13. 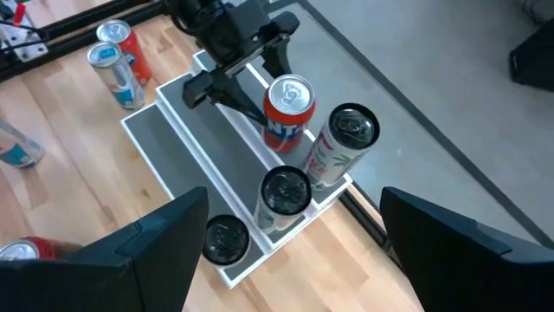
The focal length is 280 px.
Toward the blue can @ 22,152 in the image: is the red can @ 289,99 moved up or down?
down
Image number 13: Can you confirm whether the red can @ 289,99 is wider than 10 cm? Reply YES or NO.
NO
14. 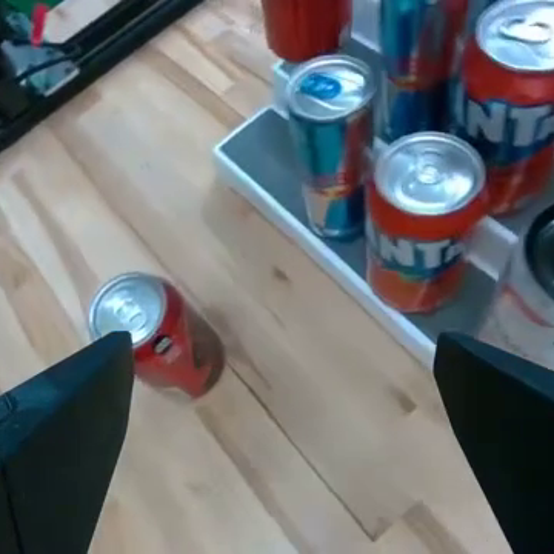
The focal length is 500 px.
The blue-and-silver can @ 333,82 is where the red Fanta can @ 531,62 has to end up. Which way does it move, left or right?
left
